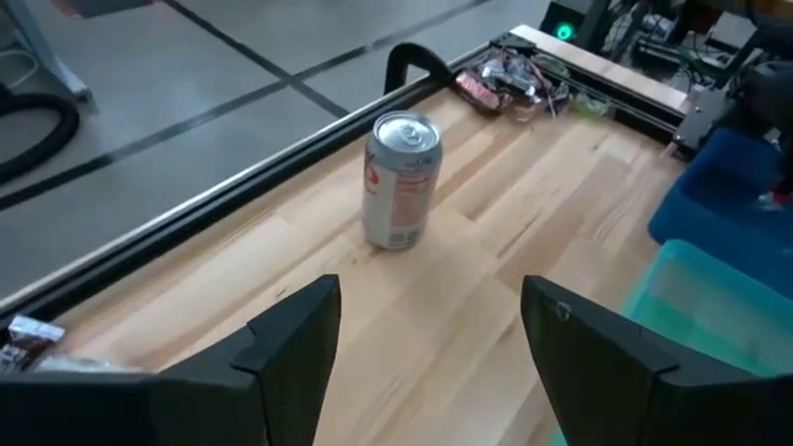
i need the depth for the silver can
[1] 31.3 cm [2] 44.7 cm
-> [1]
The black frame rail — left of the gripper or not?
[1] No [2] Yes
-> [2]
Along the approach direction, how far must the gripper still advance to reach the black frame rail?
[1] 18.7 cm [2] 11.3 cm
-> [1]
